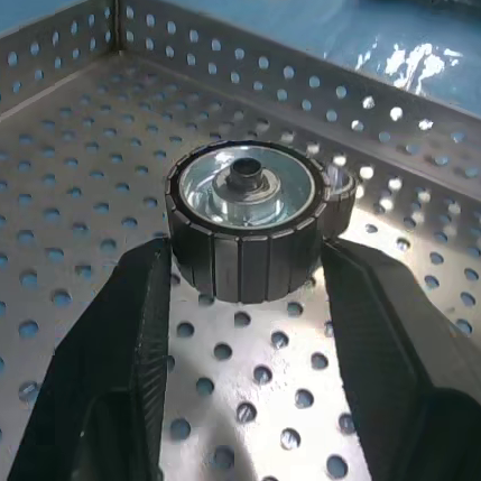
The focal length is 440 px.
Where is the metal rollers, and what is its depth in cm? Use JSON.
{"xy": [246, 218], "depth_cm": 9.8}
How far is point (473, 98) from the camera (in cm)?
28.3
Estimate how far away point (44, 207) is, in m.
0.18
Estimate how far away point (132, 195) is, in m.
0.19
